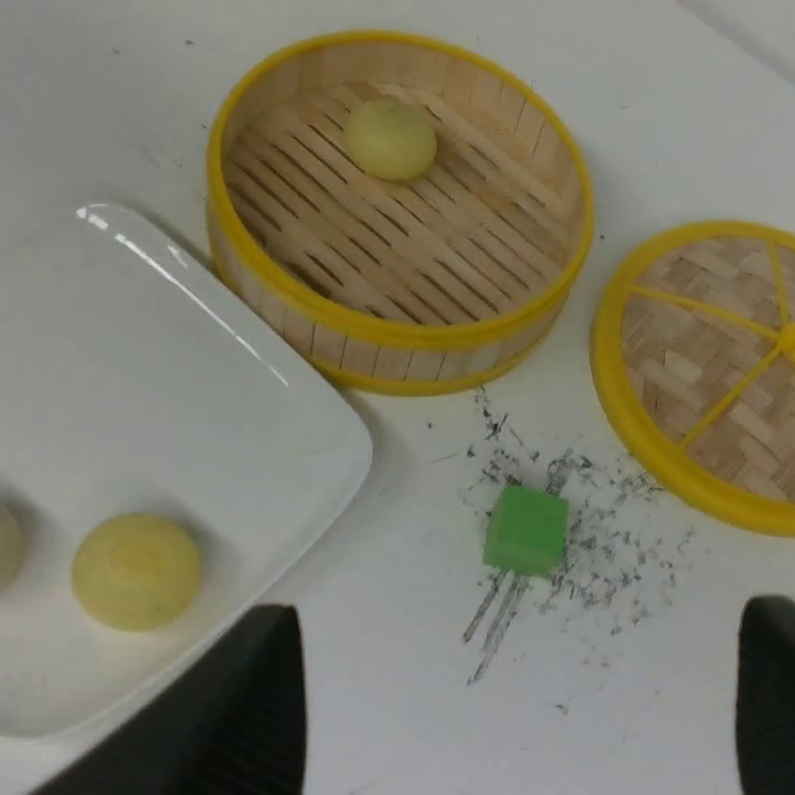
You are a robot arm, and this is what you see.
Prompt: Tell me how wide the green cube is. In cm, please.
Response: That'd be about 3.8 centimeters.

